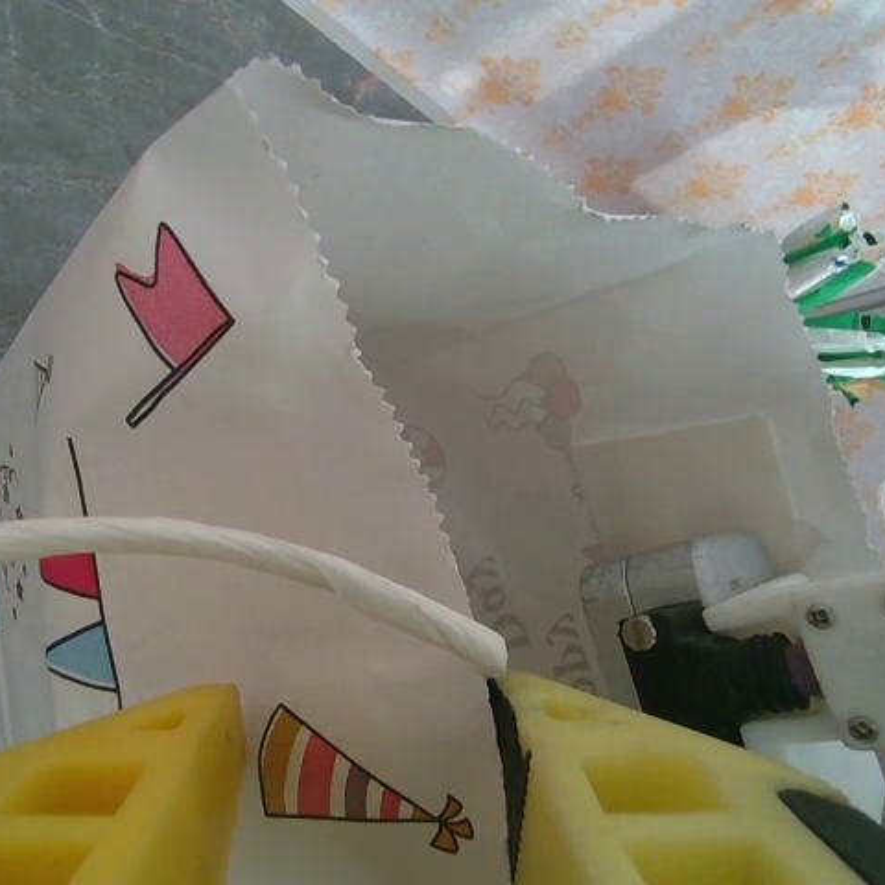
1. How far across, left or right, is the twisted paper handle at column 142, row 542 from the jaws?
2.6 cm to the left
